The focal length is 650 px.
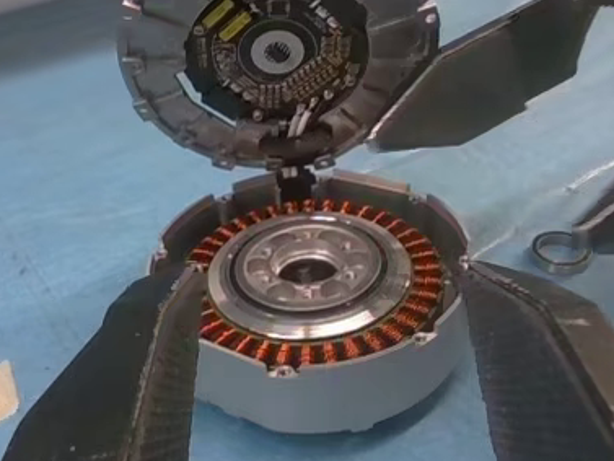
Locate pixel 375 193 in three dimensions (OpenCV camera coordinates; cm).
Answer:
(2.2, -1.2, 20.7)

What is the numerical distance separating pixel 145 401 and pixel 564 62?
169 millimetres

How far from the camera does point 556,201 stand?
260 millimetres

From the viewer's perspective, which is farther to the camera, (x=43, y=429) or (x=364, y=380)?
(x=364, y=380)

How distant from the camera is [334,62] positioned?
0.186 m

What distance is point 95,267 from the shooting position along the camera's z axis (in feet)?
0.787

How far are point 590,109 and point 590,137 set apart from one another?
0.102 ft

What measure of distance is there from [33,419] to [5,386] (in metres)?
0.147

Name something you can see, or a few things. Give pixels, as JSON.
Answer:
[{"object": "tiny black O-ring", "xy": [564, 251]}]

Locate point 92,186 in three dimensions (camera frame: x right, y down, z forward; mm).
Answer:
(-99, -20, 290)

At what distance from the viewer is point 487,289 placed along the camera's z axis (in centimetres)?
10.0

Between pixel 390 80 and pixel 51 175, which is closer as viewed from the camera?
pixel 390 80

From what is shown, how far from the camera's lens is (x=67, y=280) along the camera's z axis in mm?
235

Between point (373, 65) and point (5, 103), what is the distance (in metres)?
0.284

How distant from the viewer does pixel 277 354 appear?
16.1 centimetres

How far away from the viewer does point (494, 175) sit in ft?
0.913

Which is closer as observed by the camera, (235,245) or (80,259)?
(235,245)

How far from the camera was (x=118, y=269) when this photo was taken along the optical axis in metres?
0.239
